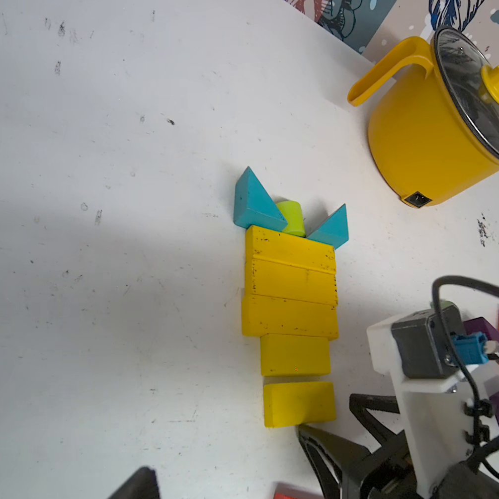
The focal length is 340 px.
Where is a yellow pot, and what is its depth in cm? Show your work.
Pixel: (446, 132)
Endpoints: (408, 38), (479, 181)
Size in pixels = sqrt((479 - 408)**2 + (181 - 38)**2) = 160 px
True size ~ 16.8 cm
Distance = focal length * true size / size in pixels = 340 * 16.8 / 160 = 35.7 cm
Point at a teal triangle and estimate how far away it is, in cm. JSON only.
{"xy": [329, 234], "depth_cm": 31.9}
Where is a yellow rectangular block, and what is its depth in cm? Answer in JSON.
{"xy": [293, 354], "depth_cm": 27.6}
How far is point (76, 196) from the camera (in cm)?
23.6
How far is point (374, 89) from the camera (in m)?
0.38
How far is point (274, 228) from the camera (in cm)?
30.0
